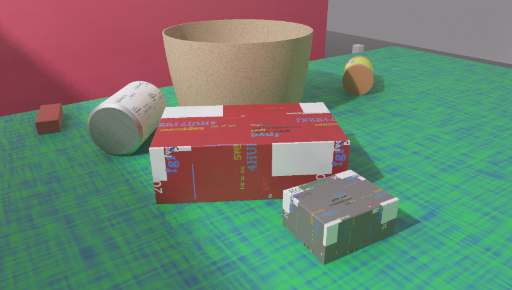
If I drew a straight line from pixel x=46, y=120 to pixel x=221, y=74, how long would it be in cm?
28

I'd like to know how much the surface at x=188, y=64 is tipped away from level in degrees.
85

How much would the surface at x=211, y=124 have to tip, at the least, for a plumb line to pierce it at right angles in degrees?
0

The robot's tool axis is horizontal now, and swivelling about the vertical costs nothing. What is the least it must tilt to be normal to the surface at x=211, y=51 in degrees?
3

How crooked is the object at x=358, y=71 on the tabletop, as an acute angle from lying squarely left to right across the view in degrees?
76

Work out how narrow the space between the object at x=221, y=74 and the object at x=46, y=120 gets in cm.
18

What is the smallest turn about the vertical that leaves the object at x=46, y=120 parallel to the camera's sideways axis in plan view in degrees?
69

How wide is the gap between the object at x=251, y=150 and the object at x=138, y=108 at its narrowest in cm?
3

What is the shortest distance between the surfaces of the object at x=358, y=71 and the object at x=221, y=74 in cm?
10

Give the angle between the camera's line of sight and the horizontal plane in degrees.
25

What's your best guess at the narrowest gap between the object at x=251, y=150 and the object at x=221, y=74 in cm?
5

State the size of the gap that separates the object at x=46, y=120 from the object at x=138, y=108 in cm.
9

